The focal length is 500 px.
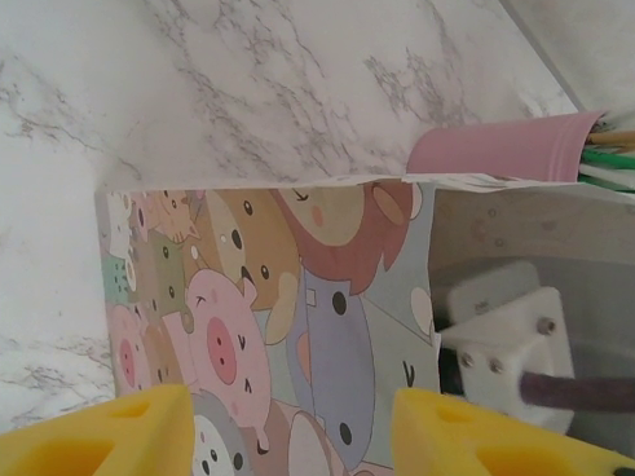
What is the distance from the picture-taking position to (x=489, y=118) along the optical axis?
22.12 inches

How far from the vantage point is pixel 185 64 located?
0.338 meters

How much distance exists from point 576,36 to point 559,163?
326 millimetres

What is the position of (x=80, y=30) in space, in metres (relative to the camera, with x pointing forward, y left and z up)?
(0.294, 0.141, 0.123)

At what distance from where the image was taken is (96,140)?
304 millimetres

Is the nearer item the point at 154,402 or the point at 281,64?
the point at 154,402

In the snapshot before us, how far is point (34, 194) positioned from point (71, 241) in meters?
0.034

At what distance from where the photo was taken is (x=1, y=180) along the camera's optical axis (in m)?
0.273

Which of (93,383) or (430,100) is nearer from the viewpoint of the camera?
(93,383)

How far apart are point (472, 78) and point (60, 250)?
1.424ft

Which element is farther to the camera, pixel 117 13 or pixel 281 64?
pixel 281 64

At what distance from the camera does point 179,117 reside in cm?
33.8

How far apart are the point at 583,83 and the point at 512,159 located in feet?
1.176

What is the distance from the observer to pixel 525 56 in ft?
1.960

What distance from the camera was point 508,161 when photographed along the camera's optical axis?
409 mm

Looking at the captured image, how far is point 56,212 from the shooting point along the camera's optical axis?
29.3 cm

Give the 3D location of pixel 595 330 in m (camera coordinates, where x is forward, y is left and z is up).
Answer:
(0.179, -0.096, -0.032)
